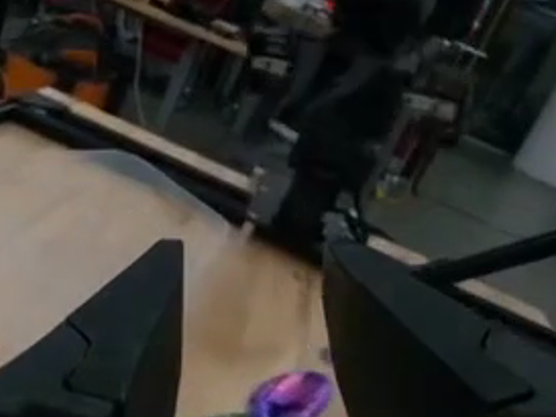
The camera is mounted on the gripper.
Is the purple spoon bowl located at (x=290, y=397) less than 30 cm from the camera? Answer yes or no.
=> No.
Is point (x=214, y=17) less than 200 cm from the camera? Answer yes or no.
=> No.
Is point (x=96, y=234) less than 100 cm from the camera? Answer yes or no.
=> Yes.
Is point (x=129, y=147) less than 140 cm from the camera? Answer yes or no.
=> Yes.
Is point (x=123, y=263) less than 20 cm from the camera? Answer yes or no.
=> No.
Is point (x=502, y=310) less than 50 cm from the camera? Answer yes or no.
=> No.
